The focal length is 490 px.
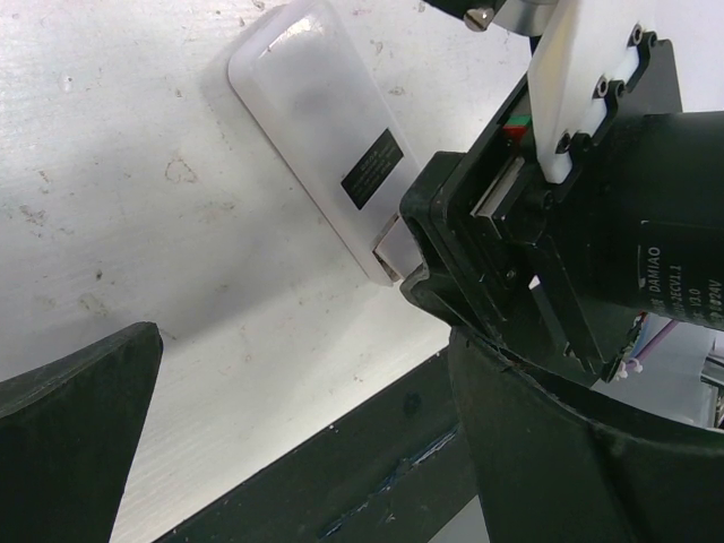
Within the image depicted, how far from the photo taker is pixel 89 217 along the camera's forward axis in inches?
6.46

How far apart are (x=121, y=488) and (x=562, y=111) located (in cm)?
14.0

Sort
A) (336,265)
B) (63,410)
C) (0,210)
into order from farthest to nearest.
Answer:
(336,265) > (0,210) > (63,410)

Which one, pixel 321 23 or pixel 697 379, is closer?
pixel 321 23

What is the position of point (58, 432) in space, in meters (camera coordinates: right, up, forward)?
(-0.057, -0.031, 0.087)

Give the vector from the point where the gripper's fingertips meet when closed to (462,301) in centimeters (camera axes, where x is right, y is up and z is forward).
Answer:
(5.7, 0.7, 5.1)

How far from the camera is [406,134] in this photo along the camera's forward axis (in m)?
0.261

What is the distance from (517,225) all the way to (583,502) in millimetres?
68

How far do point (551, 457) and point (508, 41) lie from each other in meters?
0.283

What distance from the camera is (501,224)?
124mm

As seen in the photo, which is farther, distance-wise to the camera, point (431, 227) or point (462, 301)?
point (462, 301)

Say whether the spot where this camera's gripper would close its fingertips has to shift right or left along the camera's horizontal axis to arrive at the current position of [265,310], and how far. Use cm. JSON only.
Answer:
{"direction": "left", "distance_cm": 2.6}

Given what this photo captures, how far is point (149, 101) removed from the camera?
17.1 centimetres

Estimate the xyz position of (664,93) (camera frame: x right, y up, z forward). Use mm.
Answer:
(88, 52, 151)

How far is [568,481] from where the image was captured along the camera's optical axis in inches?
3.11

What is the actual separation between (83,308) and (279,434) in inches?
4.50

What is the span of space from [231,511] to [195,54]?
0.201 metres

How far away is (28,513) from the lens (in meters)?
0.078

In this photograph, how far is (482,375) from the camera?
12.0 centimetres

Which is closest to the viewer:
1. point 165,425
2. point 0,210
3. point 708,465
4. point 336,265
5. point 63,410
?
point 708,465

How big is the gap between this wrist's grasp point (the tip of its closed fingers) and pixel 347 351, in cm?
11.4

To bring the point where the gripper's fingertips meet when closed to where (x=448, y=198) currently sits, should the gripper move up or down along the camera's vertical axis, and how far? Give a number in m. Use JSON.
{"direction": "up", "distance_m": 0.037}

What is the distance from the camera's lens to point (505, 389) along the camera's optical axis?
10.5 cm

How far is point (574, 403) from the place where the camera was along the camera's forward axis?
0.292 ft

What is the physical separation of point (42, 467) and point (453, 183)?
10.9cm

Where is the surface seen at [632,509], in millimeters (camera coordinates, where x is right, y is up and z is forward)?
(34, -30, 63)
